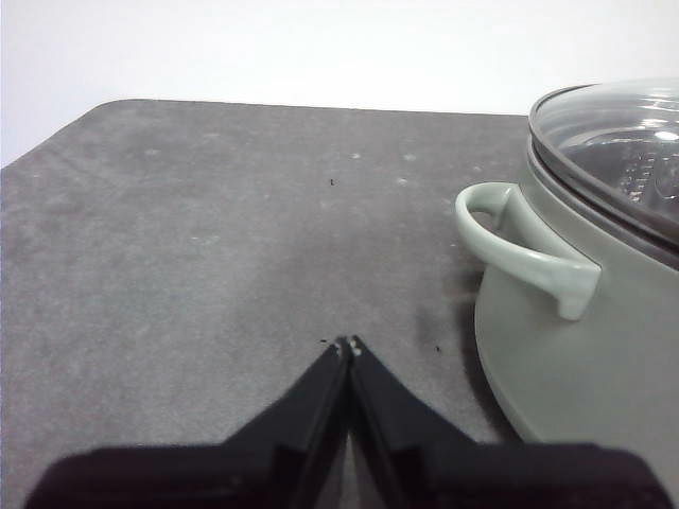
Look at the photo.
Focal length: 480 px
Input: Between the surface at [639, 282] and the surface at [501, 375], how much farther out is the latter?
Output: Approx. 8.4 cm.
Input: Between the surface at [507, 322] and the surface at [197, 17], how much farther out is the latter?
Output: Approx. 43.5 cm.
Input: Between the surface at [541, 147] and the surface at [162, 24], how much farther out is the latter?
Output: Approx. 47.5 cm.
Input: In this picture, how far from the camera is the surface at [254, 53]?
Output: Approx. 70.0 cm.
